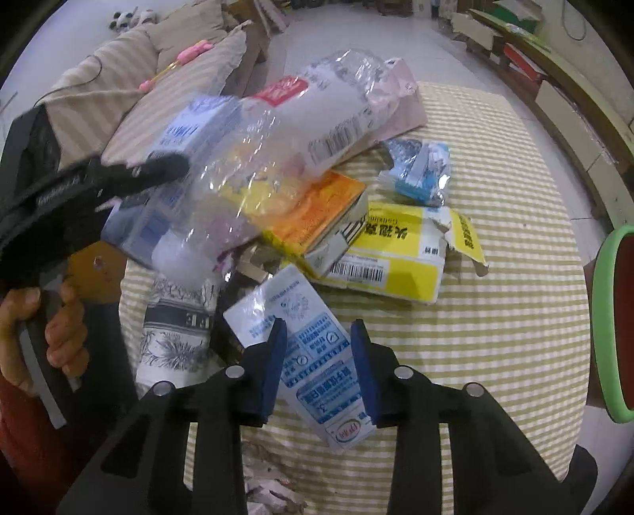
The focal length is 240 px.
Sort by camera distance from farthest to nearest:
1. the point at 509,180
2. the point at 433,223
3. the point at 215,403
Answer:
the point at 509,180, the point at 433,223, the point at 215,403

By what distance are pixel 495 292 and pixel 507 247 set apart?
44 millimetres

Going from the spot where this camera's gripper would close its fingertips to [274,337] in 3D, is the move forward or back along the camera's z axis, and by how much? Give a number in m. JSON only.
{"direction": "back", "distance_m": 0.027}

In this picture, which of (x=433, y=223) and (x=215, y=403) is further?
(x=433, y=223)

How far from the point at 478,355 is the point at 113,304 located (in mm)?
412

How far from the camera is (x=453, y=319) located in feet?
0.517

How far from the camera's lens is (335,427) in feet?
0.382

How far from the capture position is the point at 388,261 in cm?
15.9

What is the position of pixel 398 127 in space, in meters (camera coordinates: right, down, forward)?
(0.082, -0.141, 0.210)

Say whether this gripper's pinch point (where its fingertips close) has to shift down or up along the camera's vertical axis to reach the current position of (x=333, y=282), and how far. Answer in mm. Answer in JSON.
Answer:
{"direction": "up", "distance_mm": 25}

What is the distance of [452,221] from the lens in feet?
0.492

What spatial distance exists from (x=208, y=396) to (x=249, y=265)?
10.5 centimetres

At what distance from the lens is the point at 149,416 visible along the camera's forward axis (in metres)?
0.052

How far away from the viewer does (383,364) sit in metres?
0.084

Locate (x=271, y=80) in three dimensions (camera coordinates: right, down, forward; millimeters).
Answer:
(-284, -1123, 1132)

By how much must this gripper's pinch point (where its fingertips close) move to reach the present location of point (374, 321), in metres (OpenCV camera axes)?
(0.040, 0.004, 0.041)

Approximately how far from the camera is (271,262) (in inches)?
6.31

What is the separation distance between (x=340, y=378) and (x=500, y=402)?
13.9cm

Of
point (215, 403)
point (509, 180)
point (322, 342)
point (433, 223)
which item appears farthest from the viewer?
point (509, 180)

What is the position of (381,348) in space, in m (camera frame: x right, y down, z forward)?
(0.026, 0.033, 0.093)

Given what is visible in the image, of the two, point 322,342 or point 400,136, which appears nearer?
point 322,342

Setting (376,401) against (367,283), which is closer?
(376,401)

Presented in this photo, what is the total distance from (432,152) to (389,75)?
9.3 cm

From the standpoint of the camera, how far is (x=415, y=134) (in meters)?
0.220

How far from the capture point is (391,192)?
0.659 ft

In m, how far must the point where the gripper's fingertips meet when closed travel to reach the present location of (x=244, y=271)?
0.069

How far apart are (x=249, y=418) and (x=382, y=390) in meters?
0.044
